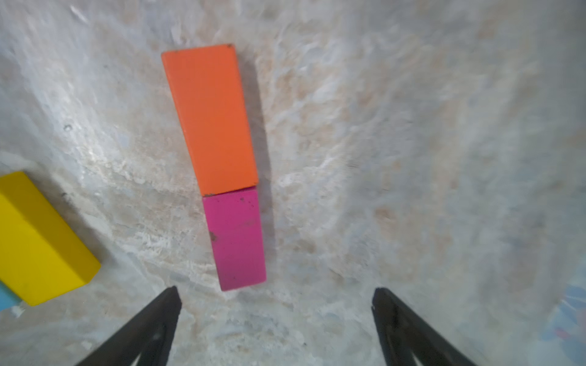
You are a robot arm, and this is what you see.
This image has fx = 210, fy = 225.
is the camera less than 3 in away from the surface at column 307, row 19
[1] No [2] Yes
1
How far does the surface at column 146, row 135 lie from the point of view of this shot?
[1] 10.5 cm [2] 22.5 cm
1
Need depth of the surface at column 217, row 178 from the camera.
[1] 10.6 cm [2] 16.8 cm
1
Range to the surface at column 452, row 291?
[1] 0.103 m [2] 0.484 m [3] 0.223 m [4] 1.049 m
3
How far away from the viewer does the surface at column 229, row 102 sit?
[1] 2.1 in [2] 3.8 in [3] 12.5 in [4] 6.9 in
2
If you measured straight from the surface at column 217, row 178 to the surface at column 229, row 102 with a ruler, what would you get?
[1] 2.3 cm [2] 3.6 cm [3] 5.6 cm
2
